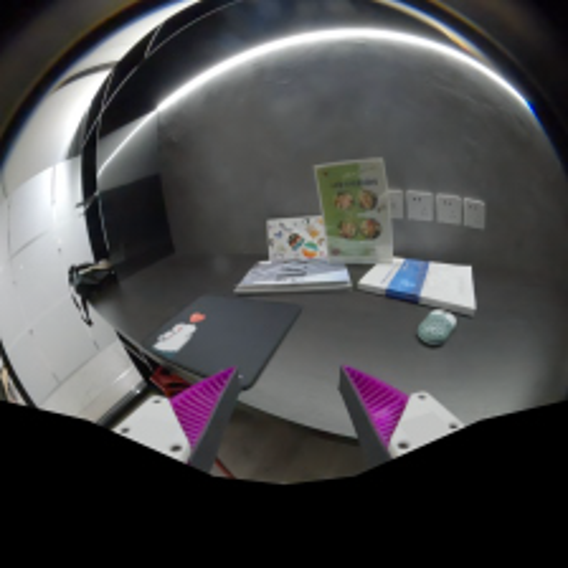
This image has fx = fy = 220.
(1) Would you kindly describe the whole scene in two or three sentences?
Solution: A wide, round view shows a grey desk against a dark grey wall, with a bright strip of light arching above. On the desk are a dark, flat item with stickers, some books or booklets, an upright leaflet, a patterned card and a pale green rounded item, while a row of sockets is on the wall. Two gripper fingers reach in from the bottom of the picture.
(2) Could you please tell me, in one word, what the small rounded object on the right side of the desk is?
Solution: Mouse
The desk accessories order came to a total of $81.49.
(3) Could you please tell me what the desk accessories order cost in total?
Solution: The desk accessories order cost $81.49 in total.
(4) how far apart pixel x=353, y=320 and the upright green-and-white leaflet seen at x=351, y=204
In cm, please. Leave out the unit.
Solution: 35.9
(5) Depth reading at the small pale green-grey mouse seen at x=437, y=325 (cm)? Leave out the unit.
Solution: 31.4
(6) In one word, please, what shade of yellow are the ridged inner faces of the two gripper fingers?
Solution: Purple
